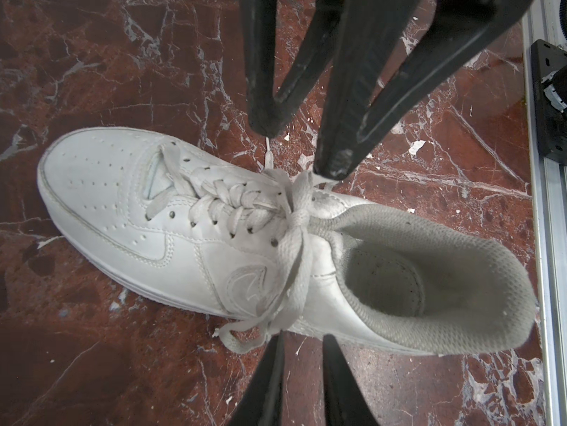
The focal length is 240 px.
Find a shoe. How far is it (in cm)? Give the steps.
Pixel: (223, 240)
Endpoints: (45, 203), (531, 327)
Size in pixels = sqrt((531 - 45)**2 + (327 - 203)**2) = 502 px
True size ~ 25.9 cm
Distance from the camera = focal length * true size / size in pixels = 240 * 25.9 / 502 = 12.4 cm
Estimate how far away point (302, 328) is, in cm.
13.4
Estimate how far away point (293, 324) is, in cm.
12.9
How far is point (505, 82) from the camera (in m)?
0.34
